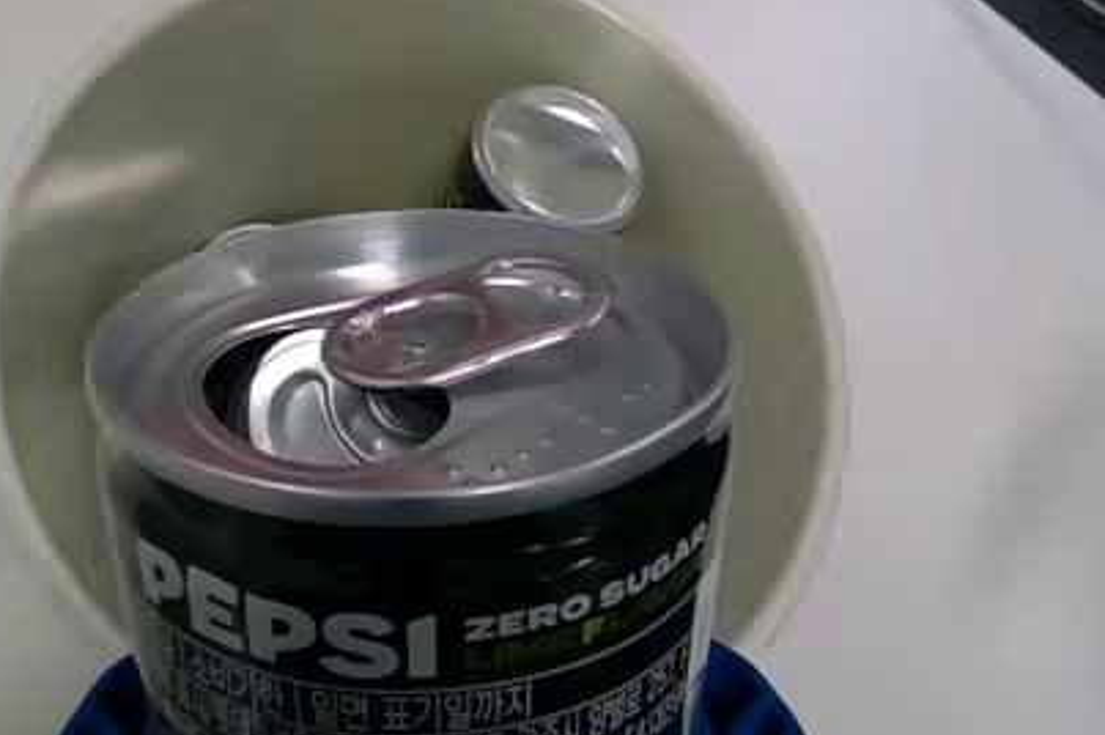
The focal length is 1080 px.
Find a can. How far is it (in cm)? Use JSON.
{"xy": [549, 152], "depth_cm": 31.2}
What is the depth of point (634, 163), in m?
0.314
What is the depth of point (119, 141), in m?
0.285
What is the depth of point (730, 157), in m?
0.297
